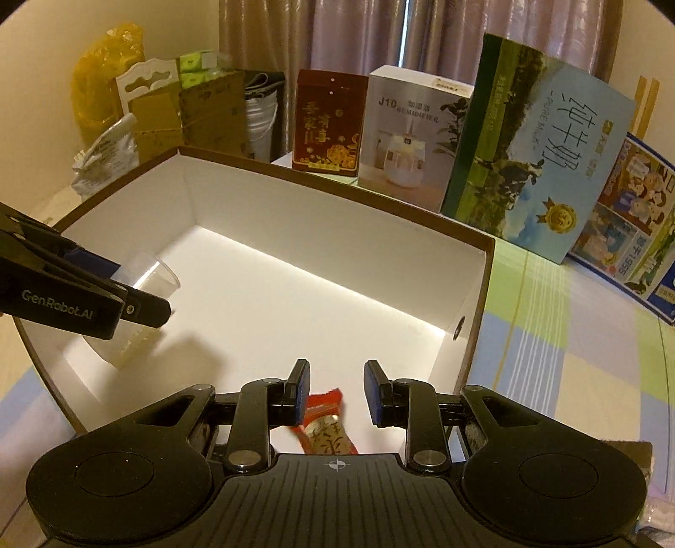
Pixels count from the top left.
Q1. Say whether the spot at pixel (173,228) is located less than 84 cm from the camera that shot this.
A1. Yep.

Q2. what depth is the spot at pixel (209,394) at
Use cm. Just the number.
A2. 8.3

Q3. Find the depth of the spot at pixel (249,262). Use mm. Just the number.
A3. 340

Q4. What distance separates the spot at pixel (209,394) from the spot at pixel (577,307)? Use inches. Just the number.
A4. 17.0

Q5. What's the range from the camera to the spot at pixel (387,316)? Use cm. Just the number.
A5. 30.2

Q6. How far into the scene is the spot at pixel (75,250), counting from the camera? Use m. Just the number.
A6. 0.159

